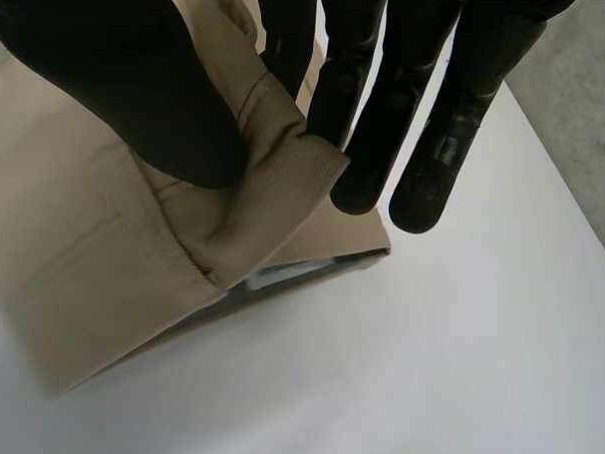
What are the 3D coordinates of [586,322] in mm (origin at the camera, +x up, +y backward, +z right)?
(-114, -472, 339)

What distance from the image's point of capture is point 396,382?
28.2 cm

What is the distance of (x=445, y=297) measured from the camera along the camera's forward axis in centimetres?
34.2

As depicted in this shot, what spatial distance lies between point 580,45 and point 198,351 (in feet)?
2.191

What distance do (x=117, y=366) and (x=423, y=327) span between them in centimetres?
22.4

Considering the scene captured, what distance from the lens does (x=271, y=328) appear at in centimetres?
24.7

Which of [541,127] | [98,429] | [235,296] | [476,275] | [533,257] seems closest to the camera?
[98,429]

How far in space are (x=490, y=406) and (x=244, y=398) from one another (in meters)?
0.219

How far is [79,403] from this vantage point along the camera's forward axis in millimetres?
192

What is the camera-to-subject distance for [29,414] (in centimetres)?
18.3

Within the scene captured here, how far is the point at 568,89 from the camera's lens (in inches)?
23.25

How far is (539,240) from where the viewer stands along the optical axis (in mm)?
487

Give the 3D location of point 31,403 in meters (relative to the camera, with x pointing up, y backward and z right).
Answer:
(-0.085, -0.185, -0.130)

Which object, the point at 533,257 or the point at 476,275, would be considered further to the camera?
the point at 533,257

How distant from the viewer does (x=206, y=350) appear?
226mm

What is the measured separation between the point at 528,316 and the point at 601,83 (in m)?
0.386

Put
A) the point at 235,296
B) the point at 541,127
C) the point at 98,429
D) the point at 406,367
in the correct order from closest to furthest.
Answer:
1. the point at 98,429
2. the point at 235,296
3. the point at 406,367
4. the point at 541,127

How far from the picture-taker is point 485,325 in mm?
360

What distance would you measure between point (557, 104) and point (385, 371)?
55.1 centimetres

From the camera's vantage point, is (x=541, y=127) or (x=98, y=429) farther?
(x=541, y=127)

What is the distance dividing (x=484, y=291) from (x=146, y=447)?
1.034 feet

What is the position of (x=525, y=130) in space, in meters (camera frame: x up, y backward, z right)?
(0.151, -0.614, 0.349)

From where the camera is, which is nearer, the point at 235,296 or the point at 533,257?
the point at 235,296
